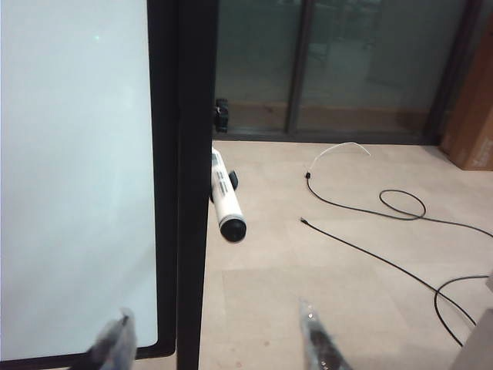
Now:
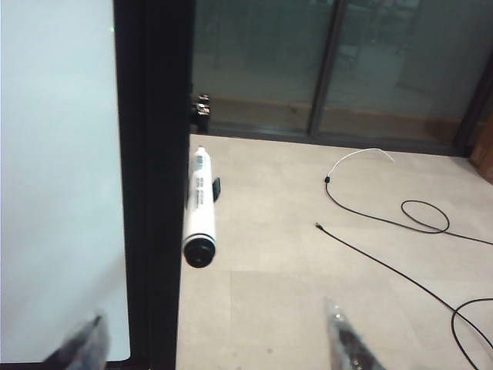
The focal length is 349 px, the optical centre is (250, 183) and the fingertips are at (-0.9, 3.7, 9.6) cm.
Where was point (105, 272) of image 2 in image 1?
[136, 264]
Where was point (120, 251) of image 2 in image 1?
[151, 244]
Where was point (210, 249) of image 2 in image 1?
[243, 227]
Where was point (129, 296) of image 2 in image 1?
[157, 285]
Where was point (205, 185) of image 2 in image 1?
[224, 177]
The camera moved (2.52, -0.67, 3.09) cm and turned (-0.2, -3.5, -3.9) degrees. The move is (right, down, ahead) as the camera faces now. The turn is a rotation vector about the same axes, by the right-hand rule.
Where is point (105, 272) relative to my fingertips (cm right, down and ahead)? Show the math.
Same point in image 1: (136, 264)
Lens distortion: small
Corrected for the turn = (136, 264) rotated by (0.2, 3.5, 3.9) degrees = (154, 254)
Shift in x = 154 - 105 = 49 px
Pixels from centre = 154 - 250 = -96 px
Depth = (focal length · move right - pixels from centre · move ahead) / shift = (349 · 2.52 - (-96) · 3.09) / 49 = (879.48 - (-296.64)) / 49 = 1176.12 / 49 = 24.0 cm
Right of the camera = (x - centre x) · depth / focal length = (105 - 250) · 24.0 / 349 = -10.0 cm
Down from the camera = (y - centre y) · depth / focal length = (272 - 183) · 24.0 / 349 = 6.1 cm
Offset = (right, down, depth) - fingertips = (-10.0, 6.1, 24.0) - (-0.9, 3.7, 9.6) = (-9.1, 2.4, 14.4) cm
If I closed now, would that point be between the fingertips? no
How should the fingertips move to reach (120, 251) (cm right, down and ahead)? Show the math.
Same point in image 1: (151, 244)
Lens distortion: small
Corrected for the turn = (151, 244) rotated by (0.2, 3.5, 3.9) degrees = (170, 236)
Shift in x = 170 - 120 = 50 px
Pixels from centre = 170 - 250 = -80 px
Depth = (focal length · move right - pixels from centre · move ahead) / shift = (349 · 2.52 - (-80) · 3.09) / 50 = (879.48 - (-247.2)) / 50 = 1126.68 / 50 = 22.5 cm
Right of the camera = (x - centre x) · depth / focal length = (120 - 250) · 22.5 / 349 = -8.4 cm
Down from the camera = (y - centre y) · depth / focal length = (251 - 183) · 22.5 / 349 = 4.4 cm
Offset = (right, down, depth) - fingertips = (-8.4, 4.4, 22.5) - (-0.9, 3.7, 9.6) = (-7.5, 0.7, 12.9) cm
If I closed now, would that point be between the fingertips? no
